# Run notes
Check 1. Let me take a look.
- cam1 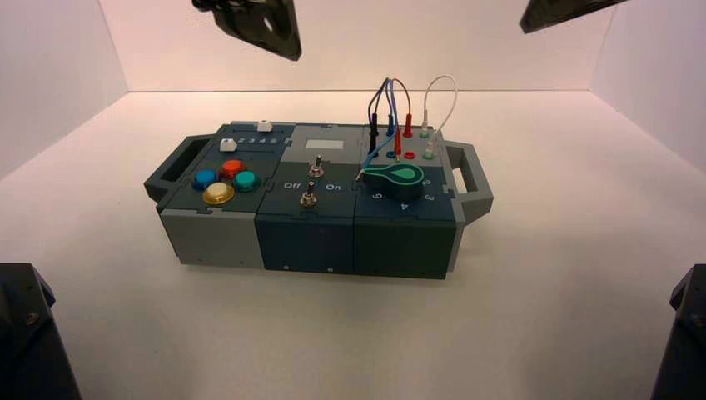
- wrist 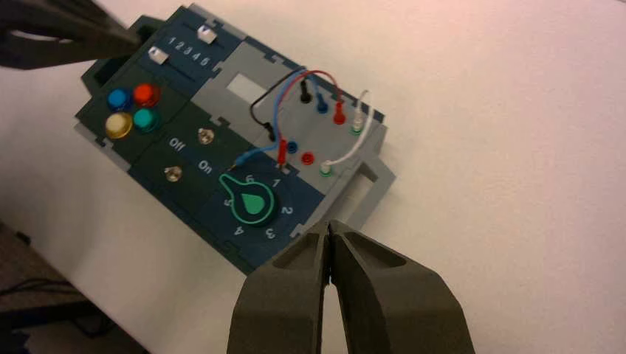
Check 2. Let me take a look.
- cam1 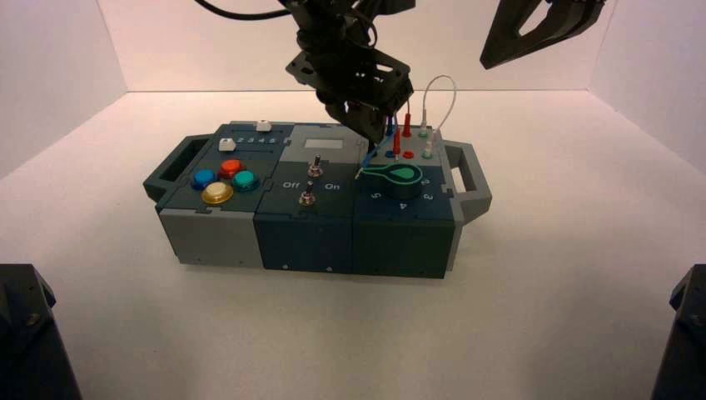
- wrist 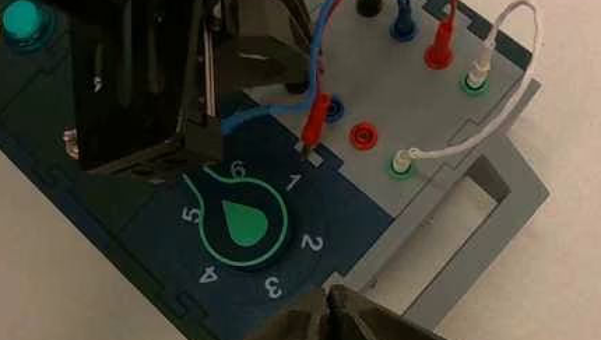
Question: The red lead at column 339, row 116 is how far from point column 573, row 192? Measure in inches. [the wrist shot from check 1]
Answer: 11.8

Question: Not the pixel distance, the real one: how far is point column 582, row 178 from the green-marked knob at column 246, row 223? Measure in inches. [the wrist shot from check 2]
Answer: 8.6

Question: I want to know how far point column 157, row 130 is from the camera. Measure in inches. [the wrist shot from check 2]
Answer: 7.0

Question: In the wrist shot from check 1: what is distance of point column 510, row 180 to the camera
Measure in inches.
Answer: 15.1

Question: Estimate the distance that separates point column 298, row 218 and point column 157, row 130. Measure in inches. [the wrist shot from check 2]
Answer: 4.8

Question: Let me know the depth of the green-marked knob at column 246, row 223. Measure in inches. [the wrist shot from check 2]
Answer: 10.5

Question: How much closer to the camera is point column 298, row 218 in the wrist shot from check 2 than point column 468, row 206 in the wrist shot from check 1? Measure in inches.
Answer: 3.7

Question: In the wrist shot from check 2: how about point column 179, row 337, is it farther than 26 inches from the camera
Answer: No.

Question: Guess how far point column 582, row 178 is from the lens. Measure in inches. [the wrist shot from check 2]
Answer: 14.3

